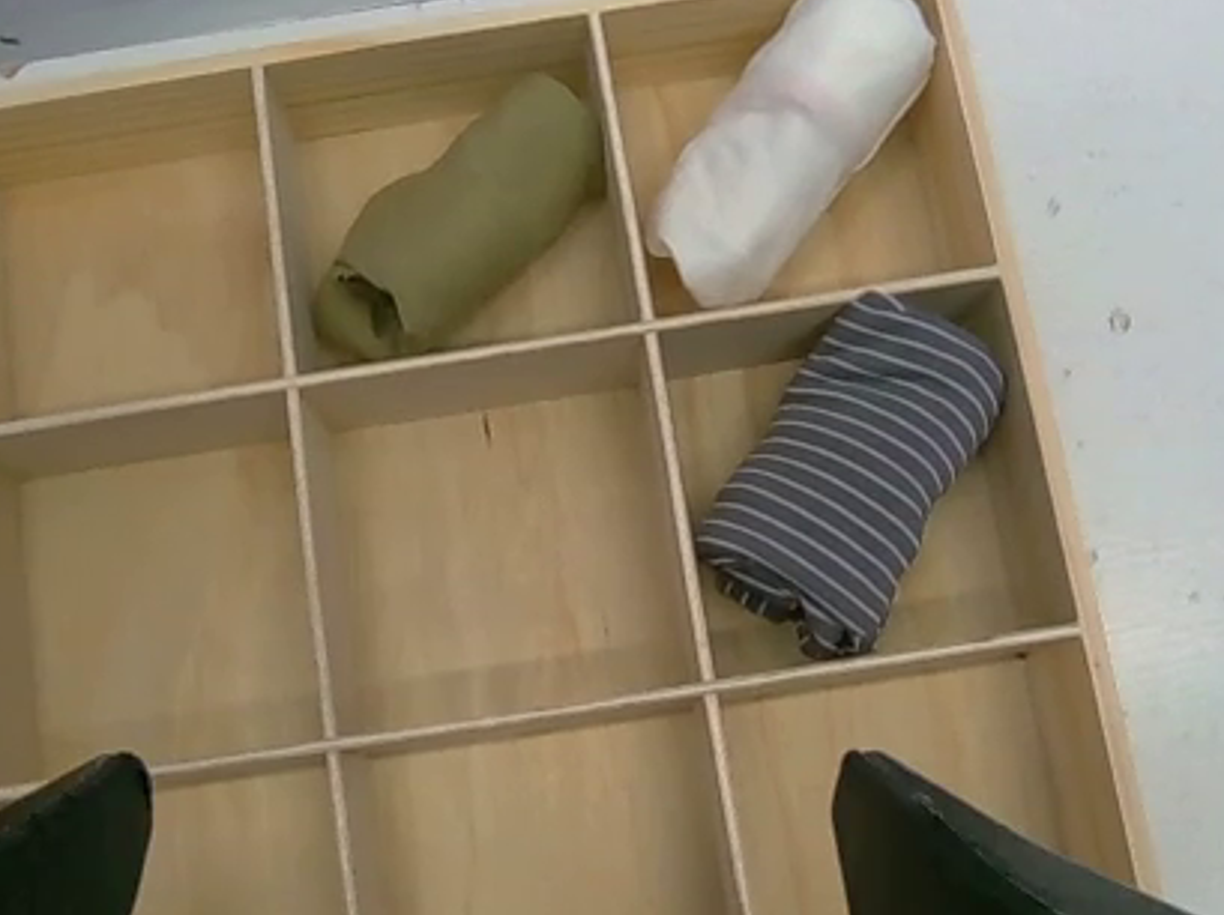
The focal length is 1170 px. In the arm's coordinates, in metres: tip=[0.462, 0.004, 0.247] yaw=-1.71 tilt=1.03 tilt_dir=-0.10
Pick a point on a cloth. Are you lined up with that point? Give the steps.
Cloth: at (815, 530)
Going straight down, the gripper lands at: (567, 788)
Gap right in the picture: about 0.073 m
Gap up in the picture: about 0.072 m
Picture right, in the arm's axes = (cos(yaw), sin(yaw)) = (cos(-1.71), sin(-1.71)) = (-0.139, -0.990)
Picture up, in the arm's axes = (-sin(yaw), cos(yaw)) = (0.990, -0.139)
Move = gap right * picture right + gap up * picture up = 0.073 * (-0.139, -0.990) + 0.072 * (0.990, -0.139) = (0.061, -0.082) m
Goal = tip + move = (0.462, 0.004) + (0.061, -0.082) = (0.523, -0.078) m
Distance to move = sqrt(0.061^2 + (-0.082)^2) = 0.102 m
Lined up (within 0.02 m)? 0.102 >= 0.02, so no
